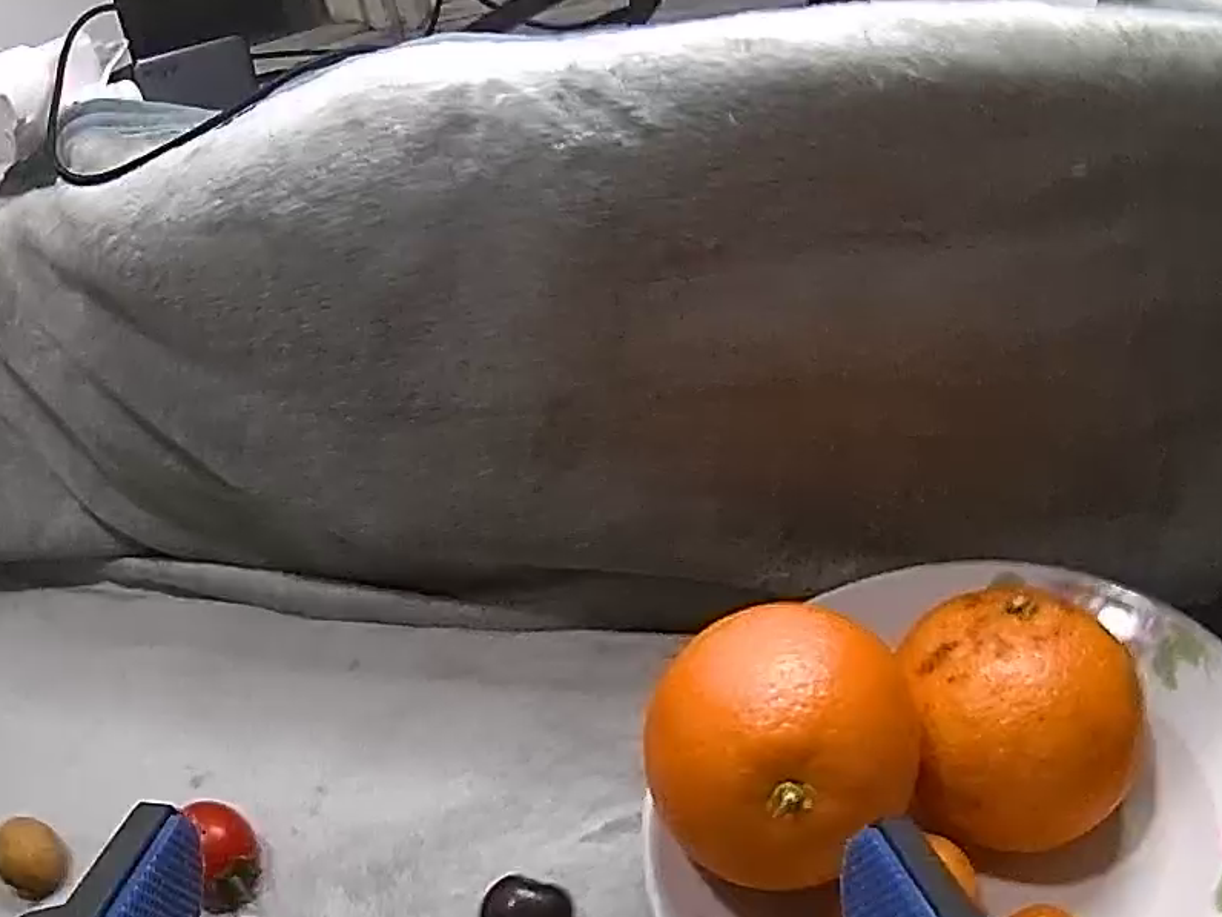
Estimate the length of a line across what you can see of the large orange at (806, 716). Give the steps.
Actual size ≈ 6.1 cm
Endpoints: (679, 841), (883, 642)
Size in the image = √((883 - 679)² + (841 - 642)²) = 285 px
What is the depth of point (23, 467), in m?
0.43
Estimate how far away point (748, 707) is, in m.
0.18
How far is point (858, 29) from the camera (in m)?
0.21
